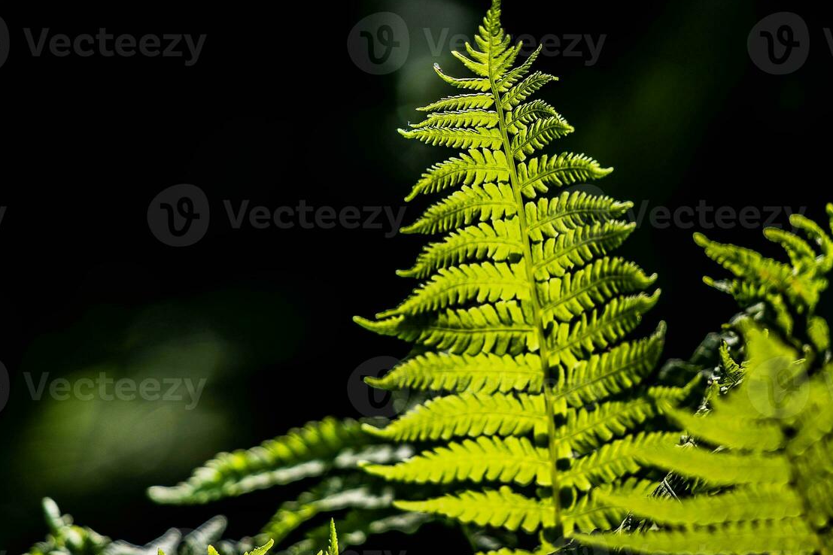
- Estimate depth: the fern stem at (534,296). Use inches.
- 25.4 in
